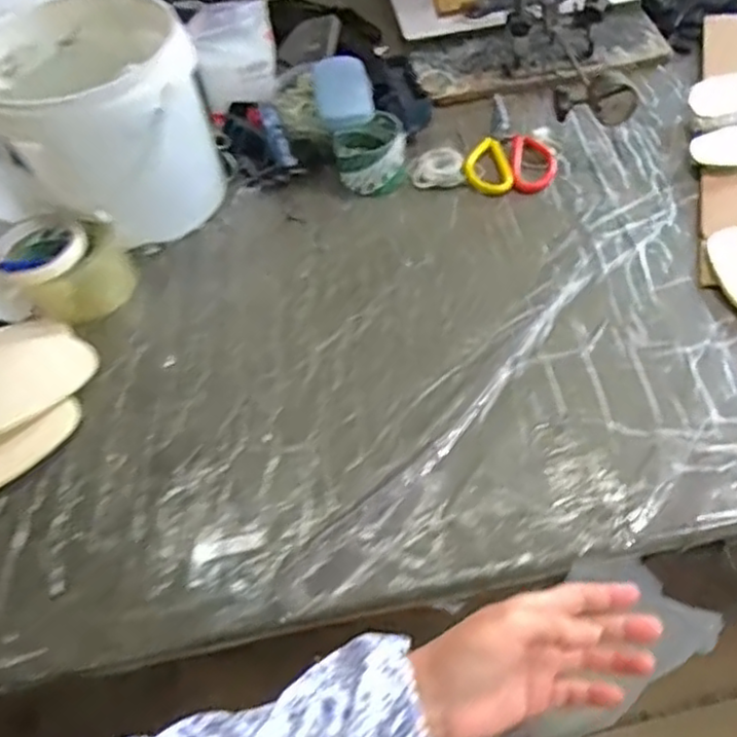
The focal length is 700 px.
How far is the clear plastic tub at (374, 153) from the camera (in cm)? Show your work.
Opposite edges: (376, 110), (375, 196)
True size: about 10.3 cm
Apparent size = sqrt((376 - 375)^2 + (196 - 110)^2) = 86 px
Distance = focal length * true size / apparent size = 700 * 10.3 / 86 = 83.8 cm
